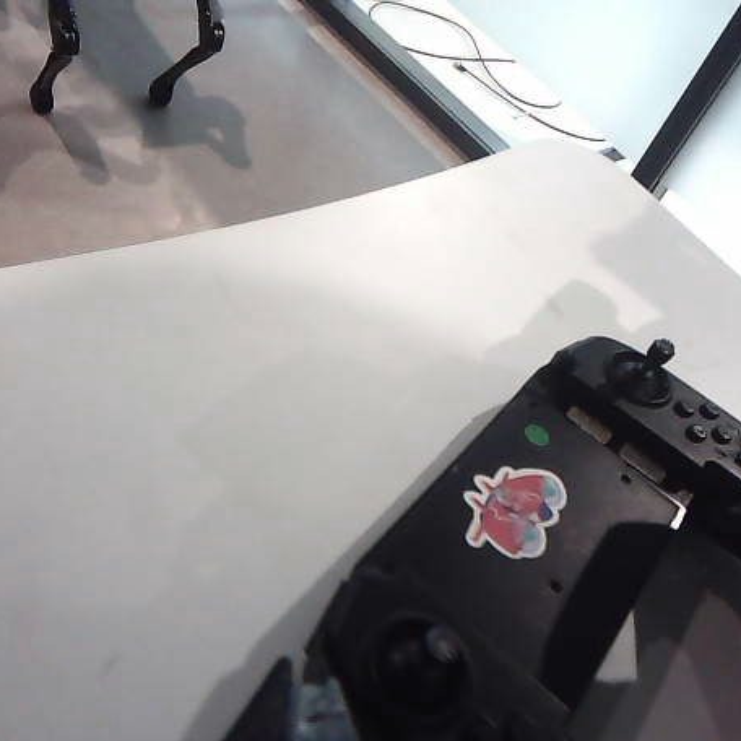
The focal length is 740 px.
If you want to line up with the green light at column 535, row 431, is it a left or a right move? Right
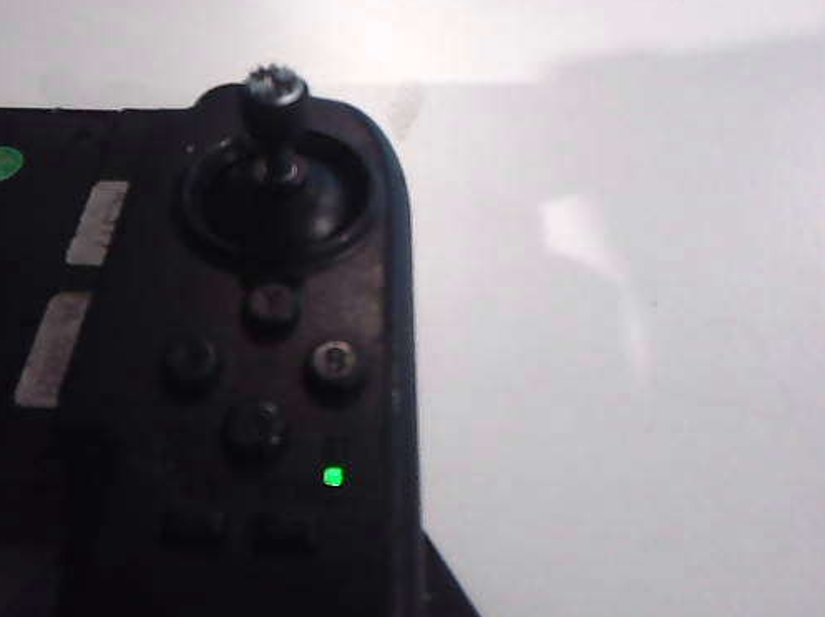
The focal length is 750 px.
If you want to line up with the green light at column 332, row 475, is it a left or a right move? Right
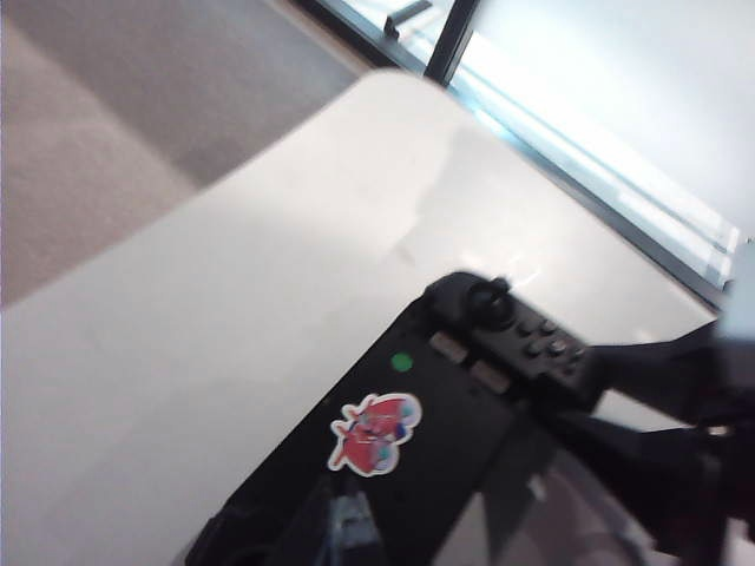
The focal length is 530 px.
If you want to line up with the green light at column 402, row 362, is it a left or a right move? Right
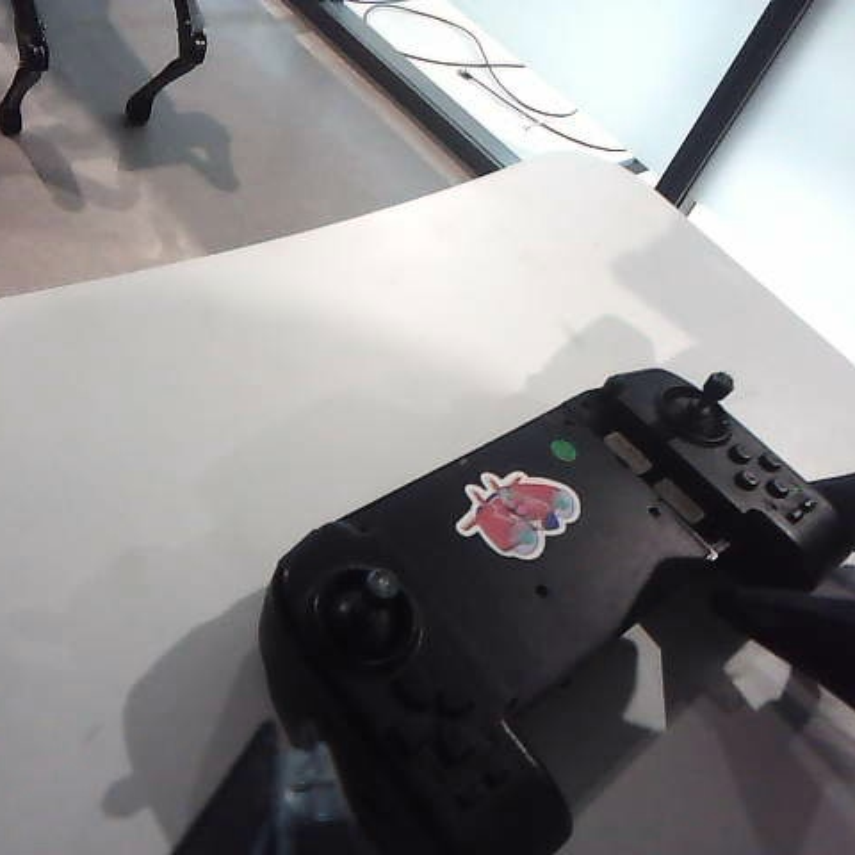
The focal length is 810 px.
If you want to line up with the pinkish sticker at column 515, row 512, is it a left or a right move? Right
